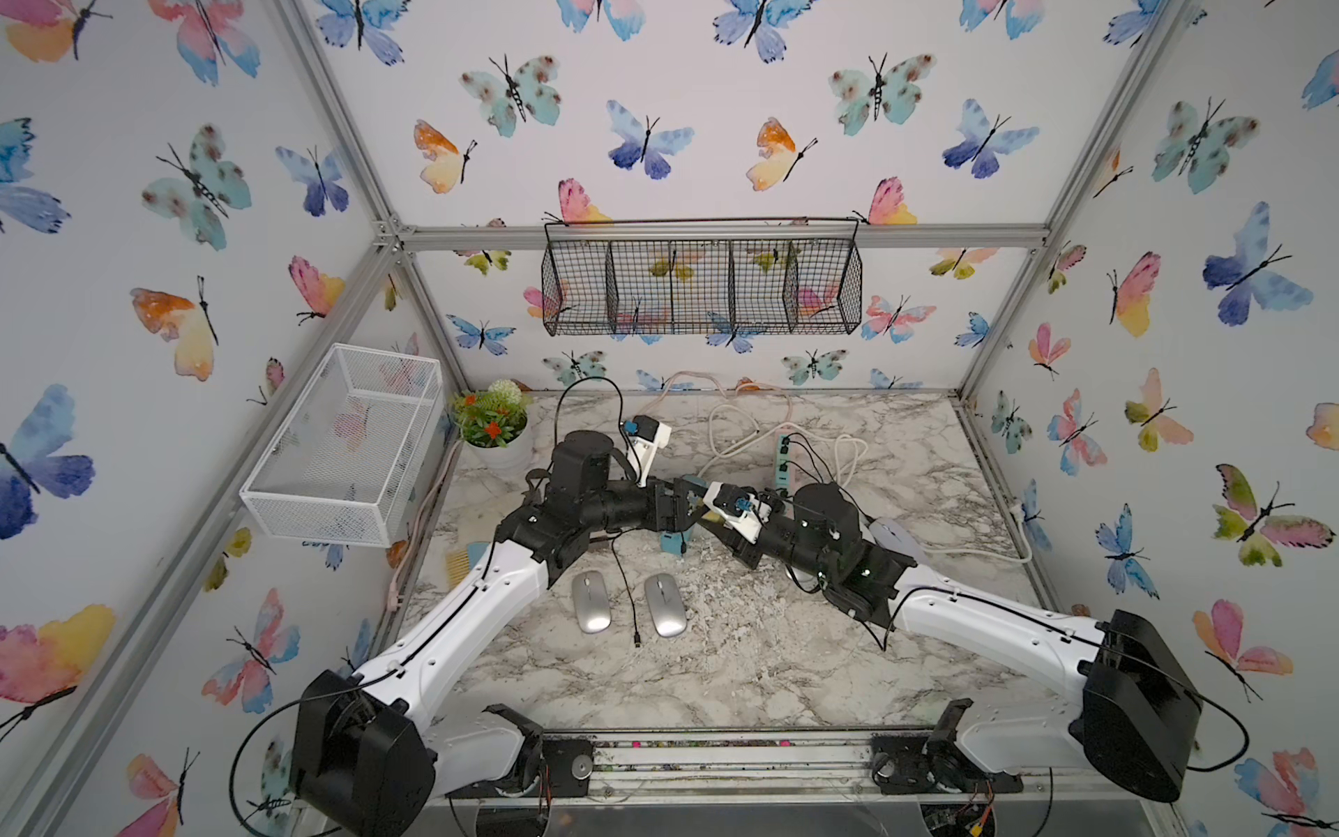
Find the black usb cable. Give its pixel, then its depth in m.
(638, 641), 0.872 m
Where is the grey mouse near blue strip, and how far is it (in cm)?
(667, 607), 88.9 cm
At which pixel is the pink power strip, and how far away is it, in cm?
(782, 441), 104.2 cm
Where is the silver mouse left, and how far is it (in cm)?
(590, 590), 90.9 cm
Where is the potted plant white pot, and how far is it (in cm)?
(484, 458), 102.5 cm
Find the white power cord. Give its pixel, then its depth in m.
(711, 410), 1.202 m
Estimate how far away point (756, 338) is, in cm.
116.5
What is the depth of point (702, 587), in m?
0.934
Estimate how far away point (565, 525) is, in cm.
58.2
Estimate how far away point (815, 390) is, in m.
1.275
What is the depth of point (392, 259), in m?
0.944
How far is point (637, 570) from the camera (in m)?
0.956
